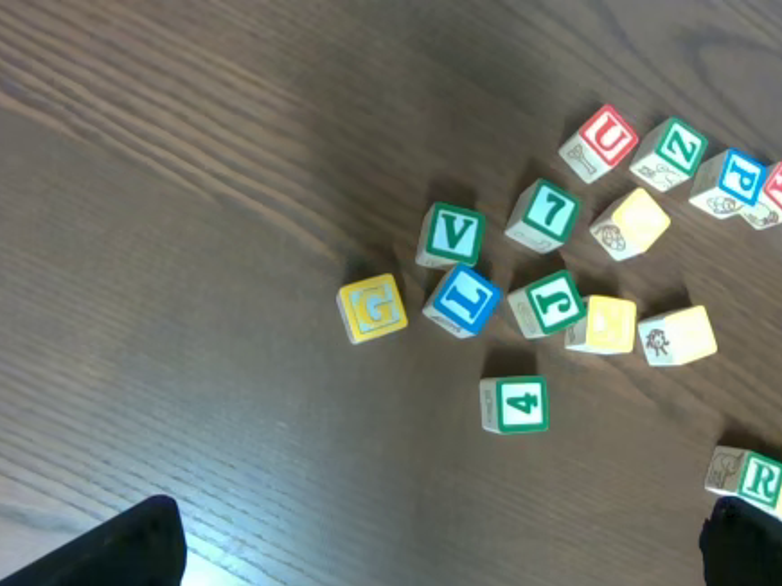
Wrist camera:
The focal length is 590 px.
Scanning the photo from its left edge to its right, does the centre come before or after the block near (x=633, y=223)?
[a] after
[b] before
[b] before
If you traced a finger across the picture starting from its right side, would it hit the yellow cube near (x=369, y=299) after the block near (x=633, y=223)?
[a] yes
[b] no
[a] yes
